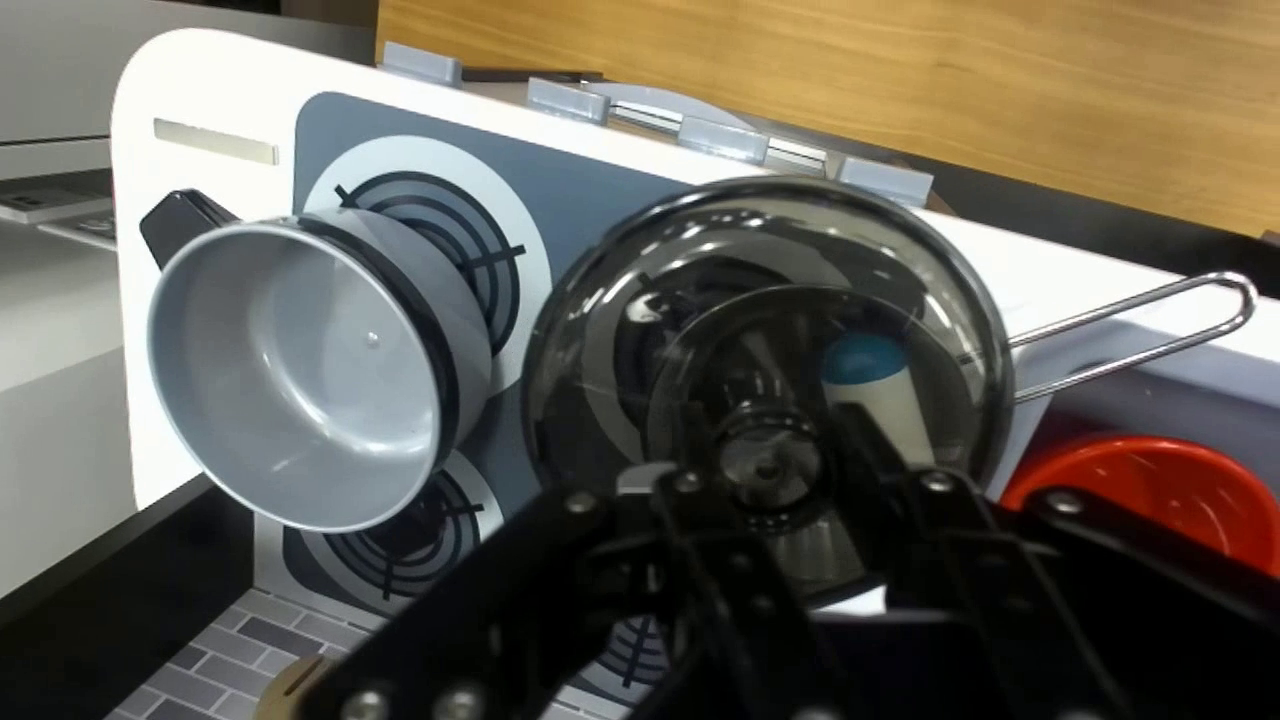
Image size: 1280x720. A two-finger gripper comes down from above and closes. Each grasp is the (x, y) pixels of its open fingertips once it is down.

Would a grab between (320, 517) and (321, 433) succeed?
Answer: Yes

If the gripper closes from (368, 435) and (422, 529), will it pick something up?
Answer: Yes

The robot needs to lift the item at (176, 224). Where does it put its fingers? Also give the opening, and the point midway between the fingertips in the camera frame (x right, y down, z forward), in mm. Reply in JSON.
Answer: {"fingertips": [[413, 401], [525, 421]], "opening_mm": 49, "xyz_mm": [-69, 19, 295]}

